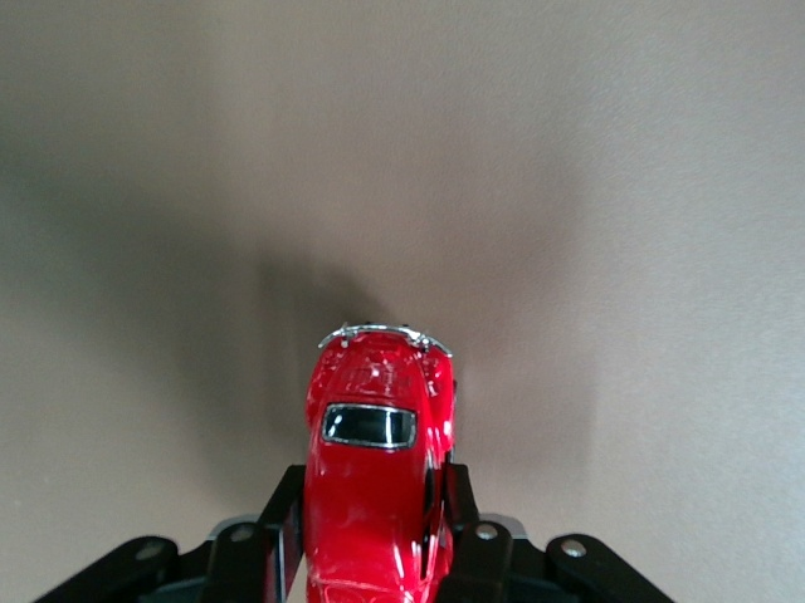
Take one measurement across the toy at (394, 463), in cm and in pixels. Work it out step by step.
True span ≈ 3.9 cm
Edge pixels: (307, 463), (444, 464)
Span in the image = sqrt((444 - 307)^2 + (464 - 463)^2) = 137 px
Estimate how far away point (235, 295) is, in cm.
16.4
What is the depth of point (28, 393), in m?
0.19
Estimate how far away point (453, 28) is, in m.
0.13
